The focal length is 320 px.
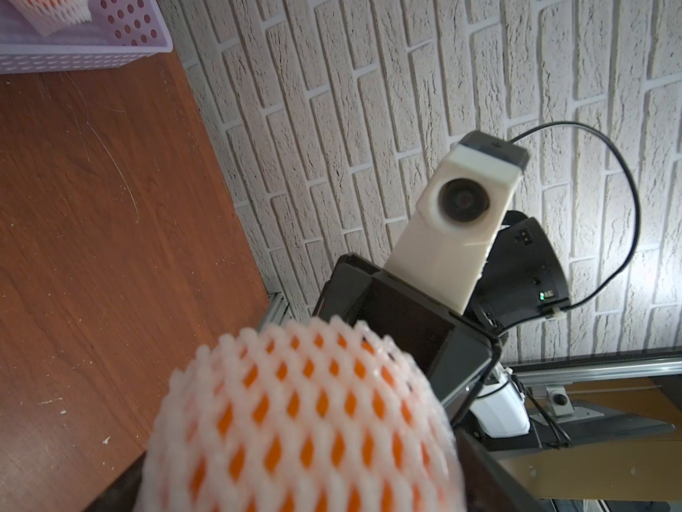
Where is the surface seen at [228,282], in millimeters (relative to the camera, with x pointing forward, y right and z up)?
(545, -202, -44)

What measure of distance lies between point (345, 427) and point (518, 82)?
2.021ft

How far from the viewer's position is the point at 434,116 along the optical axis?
0.565m

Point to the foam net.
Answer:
(299, 414)

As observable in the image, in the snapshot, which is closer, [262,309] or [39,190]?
[39,190]

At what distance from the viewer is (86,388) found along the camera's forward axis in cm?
28.1

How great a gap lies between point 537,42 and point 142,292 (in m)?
0.650

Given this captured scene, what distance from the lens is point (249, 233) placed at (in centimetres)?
70.2

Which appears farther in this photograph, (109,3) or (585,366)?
(585,366)

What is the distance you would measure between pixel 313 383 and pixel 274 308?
0.651m

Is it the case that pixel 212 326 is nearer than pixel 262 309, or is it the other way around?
pixel 212 326

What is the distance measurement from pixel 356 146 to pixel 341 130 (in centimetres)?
4.0

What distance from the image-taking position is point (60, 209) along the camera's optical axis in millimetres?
290

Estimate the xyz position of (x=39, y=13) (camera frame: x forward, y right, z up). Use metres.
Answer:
(0.269, -0.272, 0.205)

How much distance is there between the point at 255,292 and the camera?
24.87 inches

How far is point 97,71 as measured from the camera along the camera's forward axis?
0.361m

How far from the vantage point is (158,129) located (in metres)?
0.445

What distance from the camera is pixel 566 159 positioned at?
57.0 centimetres
